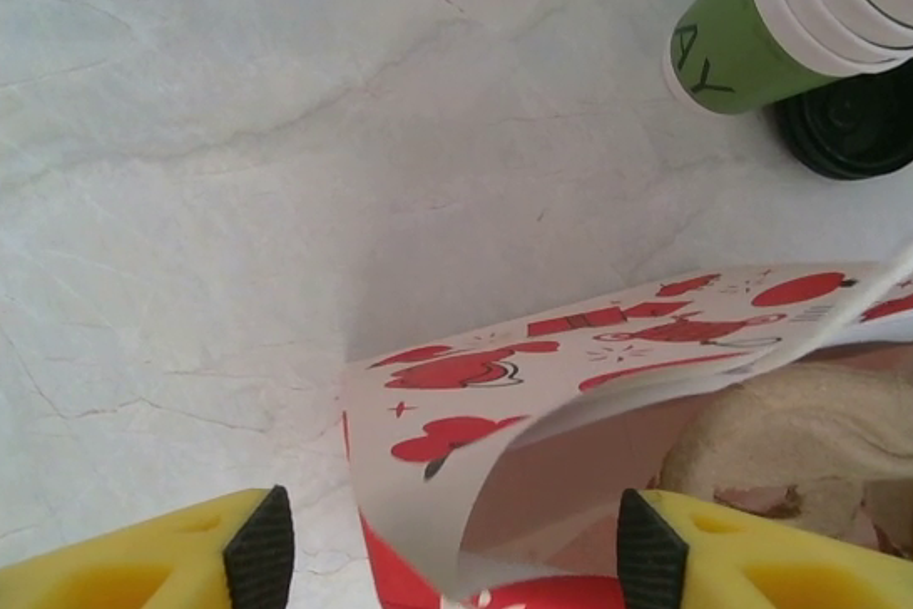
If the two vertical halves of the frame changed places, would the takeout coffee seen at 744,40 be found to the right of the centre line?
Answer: no
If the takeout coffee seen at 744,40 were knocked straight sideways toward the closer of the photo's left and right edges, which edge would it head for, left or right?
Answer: right
